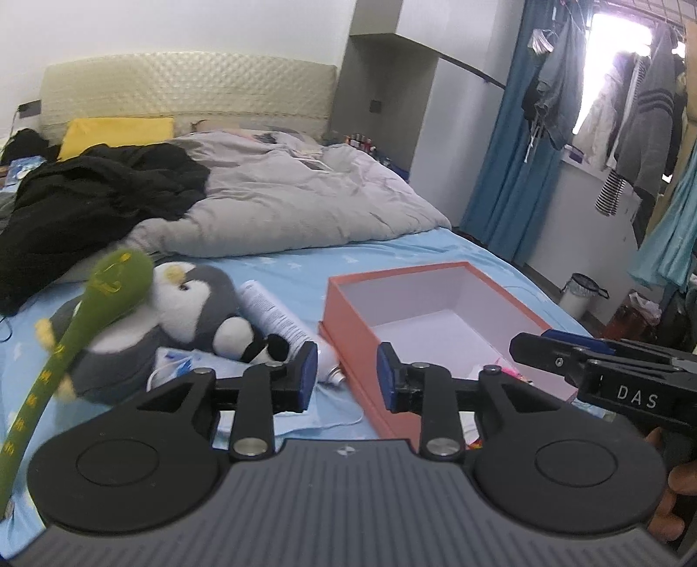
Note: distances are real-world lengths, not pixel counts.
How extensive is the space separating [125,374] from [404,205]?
3.188 ft

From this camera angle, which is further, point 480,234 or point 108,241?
point 480,234

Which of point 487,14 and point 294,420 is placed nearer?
point 294,420

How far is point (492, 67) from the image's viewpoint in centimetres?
175.5

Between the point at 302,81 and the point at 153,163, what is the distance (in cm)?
130.0

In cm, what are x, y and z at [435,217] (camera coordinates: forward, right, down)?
(108.8, 30.0, -19.3)

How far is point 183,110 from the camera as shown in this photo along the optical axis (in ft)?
4.837

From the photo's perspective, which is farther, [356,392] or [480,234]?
[480,234]

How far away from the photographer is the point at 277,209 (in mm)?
705

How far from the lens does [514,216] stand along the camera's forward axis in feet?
7.022

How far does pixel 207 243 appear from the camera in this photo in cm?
61.3

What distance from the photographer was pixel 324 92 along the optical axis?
1831 mm

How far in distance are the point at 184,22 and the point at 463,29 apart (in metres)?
1.632

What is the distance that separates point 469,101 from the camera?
1870mm

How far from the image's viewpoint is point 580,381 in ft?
0.398

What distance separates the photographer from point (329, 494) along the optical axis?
0.155 ft

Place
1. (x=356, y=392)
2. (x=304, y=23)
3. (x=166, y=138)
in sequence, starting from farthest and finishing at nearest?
(x=304, y=23)
(x=166, y=138)
(x=356, y=392)

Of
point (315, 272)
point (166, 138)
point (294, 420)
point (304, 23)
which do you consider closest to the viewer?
point (294, 420)

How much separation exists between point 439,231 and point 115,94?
1.759m

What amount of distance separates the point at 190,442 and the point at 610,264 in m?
2.408

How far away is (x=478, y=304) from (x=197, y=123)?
166.8 centimetres

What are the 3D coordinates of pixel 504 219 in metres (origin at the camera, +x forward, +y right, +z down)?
(2.174, 1.143, -0.394)

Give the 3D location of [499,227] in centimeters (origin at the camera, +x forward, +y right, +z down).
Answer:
(221.9, 111.7, -33.7)
